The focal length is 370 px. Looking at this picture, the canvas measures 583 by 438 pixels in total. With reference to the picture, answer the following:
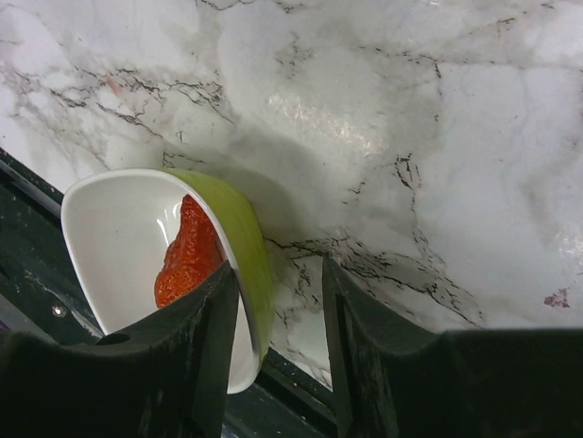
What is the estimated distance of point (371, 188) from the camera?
0.480 feet

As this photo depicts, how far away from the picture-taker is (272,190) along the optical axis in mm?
169

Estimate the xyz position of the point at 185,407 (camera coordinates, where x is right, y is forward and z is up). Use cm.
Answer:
(-2.2, 7.7, -3.9)

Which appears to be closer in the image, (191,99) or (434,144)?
(434,144)

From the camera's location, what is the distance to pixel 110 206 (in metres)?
0.176

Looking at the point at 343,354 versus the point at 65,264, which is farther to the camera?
the point at 65,264

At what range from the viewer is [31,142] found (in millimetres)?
246

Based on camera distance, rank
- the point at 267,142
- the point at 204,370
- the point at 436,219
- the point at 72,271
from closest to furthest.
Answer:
the point at 204,370, the point at 436,219, the point at 267,142, the point at 72,271

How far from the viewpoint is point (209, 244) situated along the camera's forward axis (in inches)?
6.81

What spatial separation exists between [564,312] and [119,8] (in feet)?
0.741

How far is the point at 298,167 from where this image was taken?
159 millimetres

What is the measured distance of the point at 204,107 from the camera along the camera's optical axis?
6.70 inches

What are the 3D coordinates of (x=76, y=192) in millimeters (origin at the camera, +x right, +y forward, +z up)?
(-93, 160, 11)

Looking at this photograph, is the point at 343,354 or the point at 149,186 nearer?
the point at 343,354

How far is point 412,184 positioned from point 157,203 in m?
0.133

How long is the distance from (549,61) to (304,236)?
0.108 metres

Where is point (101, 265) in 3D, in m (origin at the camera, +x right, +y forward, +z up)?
(-0.095, 0.185, -0.023)

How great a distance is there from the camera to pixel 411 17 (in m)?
0.119

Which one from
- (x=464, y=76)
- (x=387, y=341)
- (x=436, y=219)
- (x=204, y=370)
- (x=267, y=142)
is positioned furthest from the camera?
(x=267, y=142)

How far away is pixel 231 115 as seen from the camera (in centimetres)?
16.5

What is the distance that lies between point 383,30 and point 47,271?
30.1cm

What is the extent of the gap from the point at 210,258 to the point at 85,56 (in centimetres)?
12.8

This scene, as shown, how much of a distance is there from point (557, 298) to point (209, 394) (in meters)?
0.121
